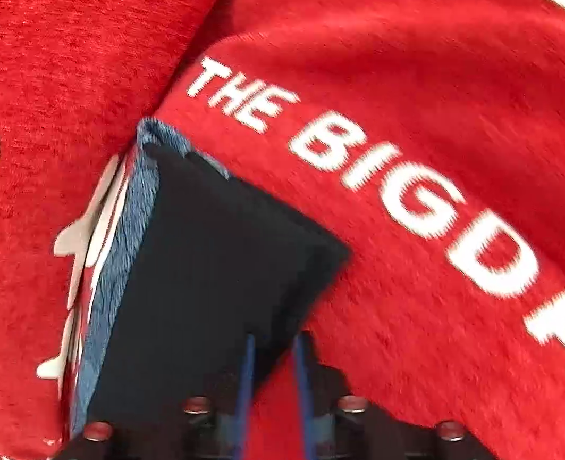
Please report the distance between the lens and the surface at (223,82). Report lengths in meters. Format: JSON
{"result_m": 0.213}
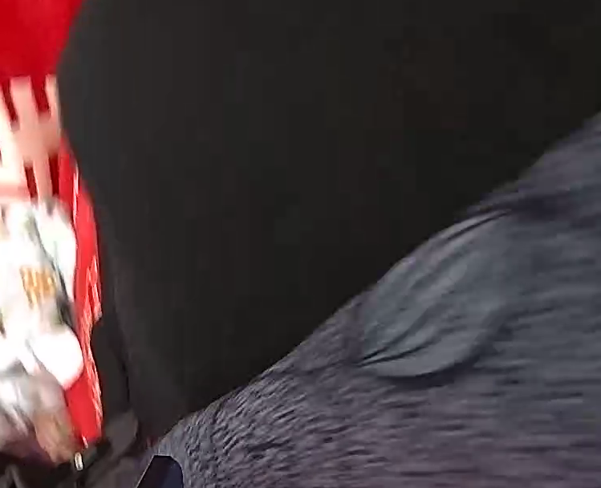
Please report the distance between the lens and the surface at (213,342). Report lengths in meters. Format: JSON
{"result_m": 0.169}
